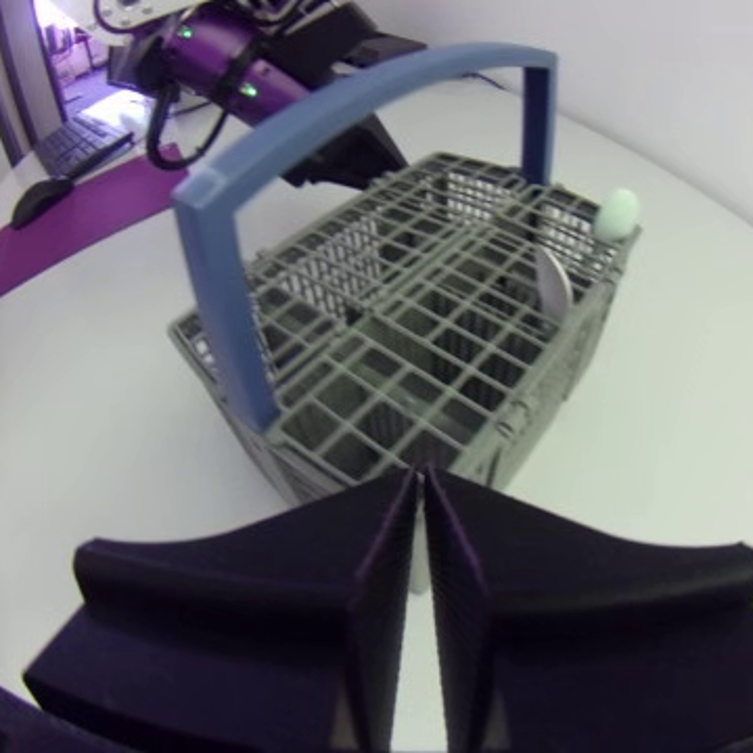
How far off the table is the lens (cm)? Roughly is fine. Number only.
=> 26
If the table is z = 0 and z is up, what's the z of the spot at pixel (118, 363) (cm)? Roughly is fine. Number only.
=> 0
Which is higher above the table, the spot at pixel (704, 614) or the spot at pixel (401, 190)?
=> spot at pixel (704, 614)
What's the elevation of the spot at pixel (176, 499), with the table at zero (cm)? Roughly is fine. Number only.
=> 0
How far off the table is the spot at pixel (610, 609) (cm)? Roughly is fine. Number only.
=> 22
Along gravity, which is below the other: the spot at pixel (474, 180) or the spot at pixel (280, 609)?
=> spot at pixel (474, 180)
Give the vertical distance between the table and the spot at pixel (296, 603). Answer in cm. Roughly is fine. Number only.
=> 22
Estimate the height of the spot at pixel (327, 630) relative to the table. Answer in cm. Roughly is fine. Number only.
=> 22
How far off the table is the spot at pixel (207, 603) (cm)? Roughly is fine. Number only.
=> 22
